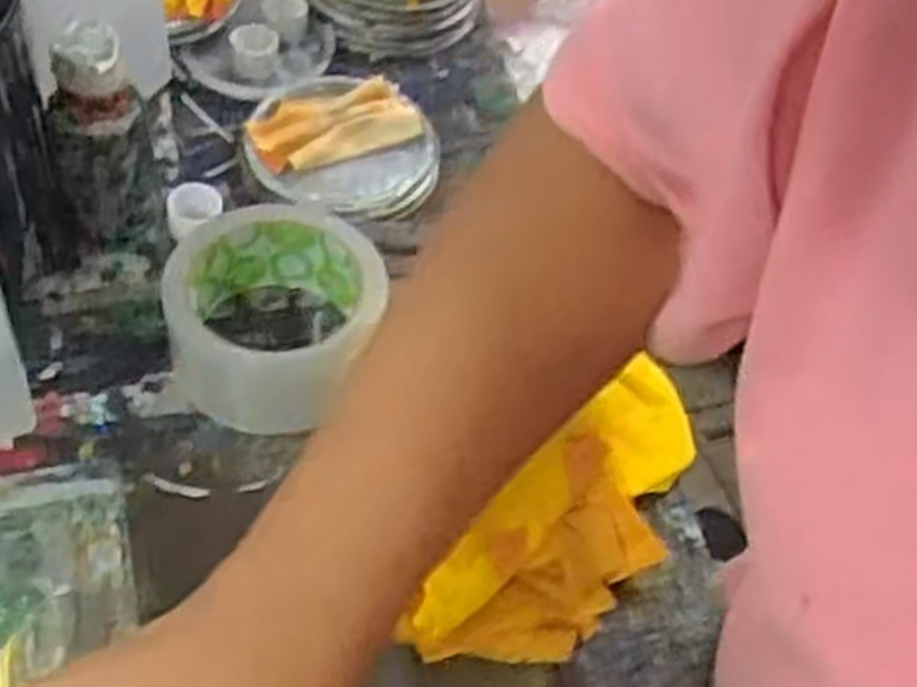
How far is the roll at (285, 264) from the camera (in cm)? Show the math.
Endpoints: (270, 202), (270, 436)
Physical size ≈ 10.5 cm
Apparent size = 436 - 202 = 234 px
Focal length ≈ 1220 px
Distance from the camera = focal length × physical size / apparent size = 1220 × 10.5 / 234 = 54.7 cm
